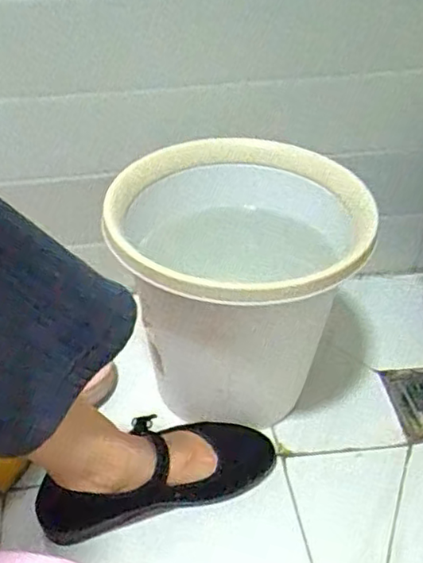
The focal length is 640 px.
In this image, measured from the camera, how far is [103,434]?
53.9cm

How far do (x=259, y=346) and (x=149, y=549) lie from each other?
232 mm

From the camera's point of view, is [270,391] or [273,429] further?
[273,429]

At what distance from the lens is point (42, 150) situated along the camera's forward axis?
0.74 metres

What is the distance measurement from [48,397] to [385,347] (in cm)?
49.0

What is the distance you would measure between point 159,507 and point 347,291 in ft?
1.29

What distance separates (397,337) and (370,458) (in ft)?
0.62

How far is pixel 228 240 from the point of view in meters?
0.73

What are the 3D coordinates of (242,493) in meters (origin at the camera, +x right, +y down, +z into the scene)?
(0.032, 0.218, 0.639)

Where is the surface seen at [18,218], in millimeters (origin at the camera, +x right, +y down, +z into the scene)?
(-116, -37, 384)

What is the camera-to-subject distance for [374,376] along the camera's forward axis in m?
0.78

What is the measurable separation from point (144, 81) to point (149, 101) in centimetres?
2.6

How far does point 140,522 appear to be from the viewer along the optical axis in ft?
2.04

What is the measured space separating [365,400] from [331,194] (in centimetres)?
25.3

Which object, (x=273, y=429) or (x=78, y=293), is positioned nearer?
(x=78, y=293)

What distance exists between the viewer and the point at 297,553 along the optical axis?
596 millimetres

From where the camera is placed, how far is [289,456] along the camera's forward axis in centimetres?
68.5

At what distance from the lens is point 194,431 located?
67.7 centimetres

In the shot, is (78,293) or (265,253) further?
(265,253)

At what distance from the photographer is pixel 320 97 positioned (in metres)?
0.74

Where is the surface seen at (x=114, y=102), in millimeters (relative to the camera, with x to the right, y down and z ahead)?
(-107, -194, 711)

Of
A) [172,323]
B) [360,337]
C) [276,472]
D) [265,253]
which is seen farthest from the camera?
[360,337]

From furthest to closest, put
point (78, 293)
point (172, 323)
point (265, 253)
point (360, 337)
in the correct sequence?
1. point (360, 337)
2. point (265, 253)
3. point (172, 323)
4. point (78, 293)
